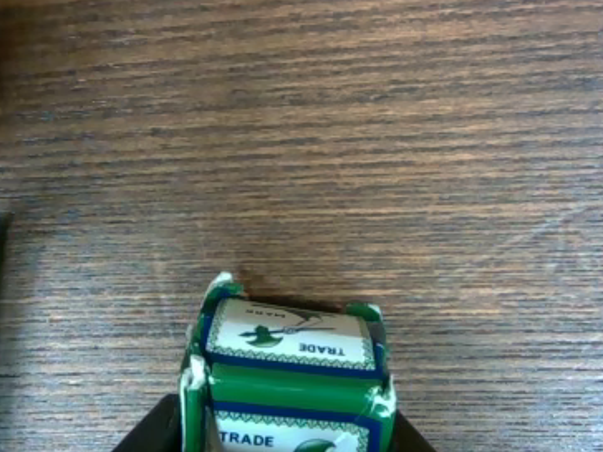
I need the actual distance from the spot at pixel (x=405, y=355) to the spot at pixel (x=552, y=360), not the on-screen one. Best guess: 2.6 centimeters.
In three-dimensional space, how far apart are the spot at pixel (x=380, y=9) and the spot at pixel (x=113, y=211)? My estimate is 5.6 centimeters.
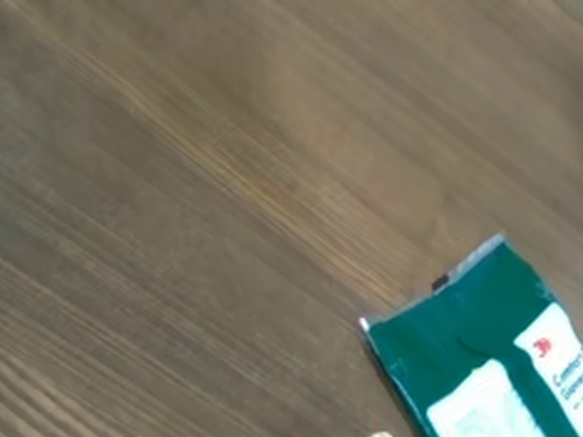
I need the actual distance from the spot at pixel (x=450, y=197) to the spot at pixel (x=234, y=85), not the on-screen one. Best guess: 13.5 centimeters.
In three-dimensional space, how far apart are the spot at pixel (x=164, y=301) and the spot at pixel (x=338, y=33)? My estimate is 22.0 centimeters.
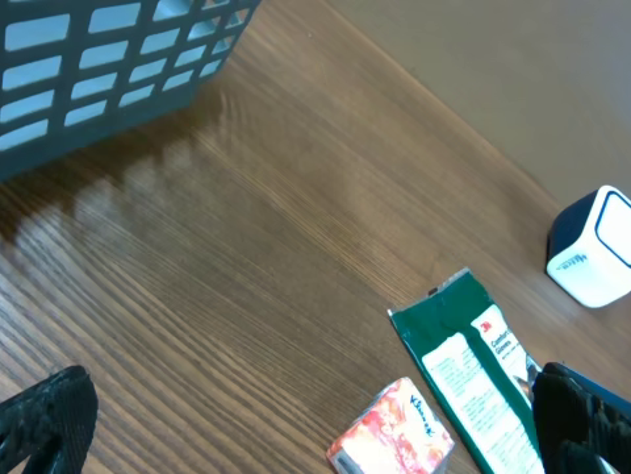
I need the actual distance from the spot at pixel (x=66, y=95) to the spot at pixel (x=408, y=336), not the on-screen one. Best guess: 28.4 centimeters.
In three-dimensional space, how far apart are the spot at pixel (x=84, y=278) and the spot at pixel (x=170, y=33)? My estimate is 15.6 centimeters.
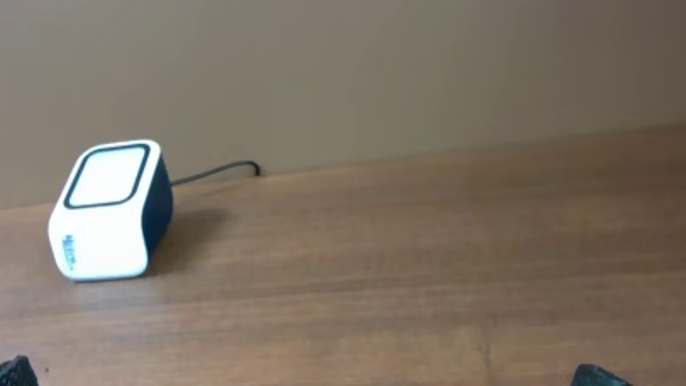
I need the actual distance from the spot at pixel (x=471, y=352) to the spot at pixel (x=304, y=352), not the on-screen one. Best guess: 10.8 centimeters.
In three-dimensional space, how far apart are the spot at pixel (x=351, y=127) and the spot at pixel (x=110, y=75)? My estimate is 27.4 centimeters.
